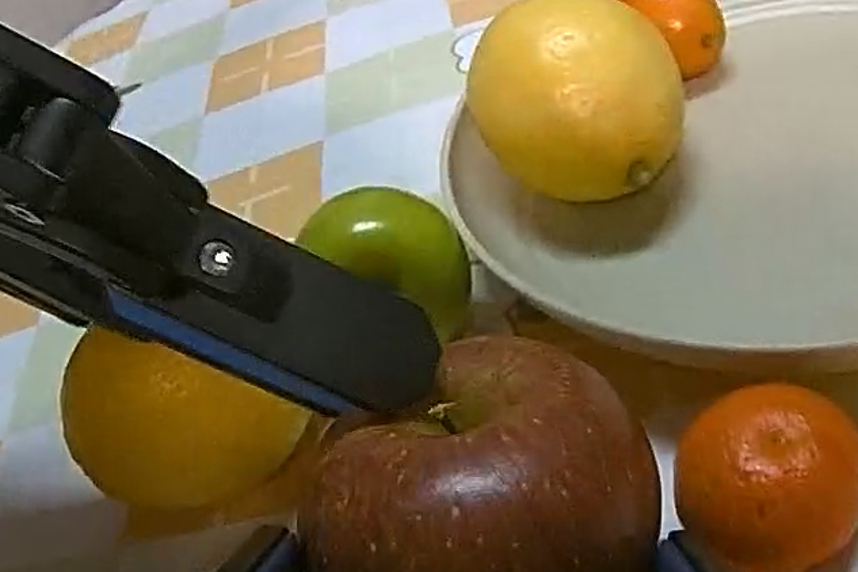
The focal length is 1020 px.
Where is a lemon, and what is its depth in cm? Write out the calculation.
Location: (575, 96)
Edges: (466, 87), (685, 104)
Span in pixels = √((685 - 466)² + (104 - 87)²) = 220 px
Physical span ≈ 5.7 cm
Distance = focal length · physical span / span in pixels = 1020 · 5.7 / 220 = 26.4 cm
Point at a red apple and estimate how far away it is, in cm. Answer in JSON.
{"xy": [480, 510], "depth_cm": 12.6}
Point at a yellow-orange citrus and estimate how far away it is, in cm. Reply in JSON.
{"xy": [175, 429], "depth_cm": 20.9}
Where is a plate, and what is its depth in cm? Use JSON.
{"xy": [799, 252], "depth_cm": 23.8}
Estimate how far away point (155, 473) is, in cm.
21.3
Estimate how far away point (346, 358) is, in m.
0.149
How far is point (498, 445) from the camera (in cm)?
13.1
